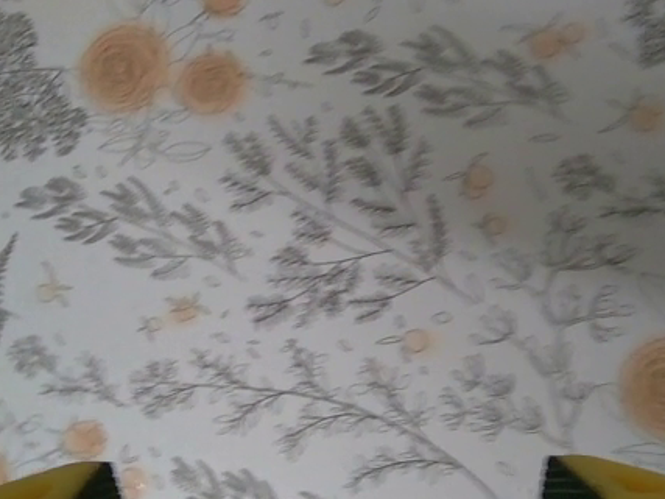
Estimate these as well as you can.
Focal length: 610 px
### Need to know if the point at (432, 434) is further from the camera than the point at (0, 66).
no

### How far from the camera would you say the point at (486, 200) is?
About 242 millimetres.

### What is the depth value of the point at (301, 424)?
About 243 millimetres.

### How far away from the viewer does the point at (81, 273) sit?
Estimated at 262 millimetres.

### what is distance of the point at (204, 376) to the camera
Roughly 250 millimetres.

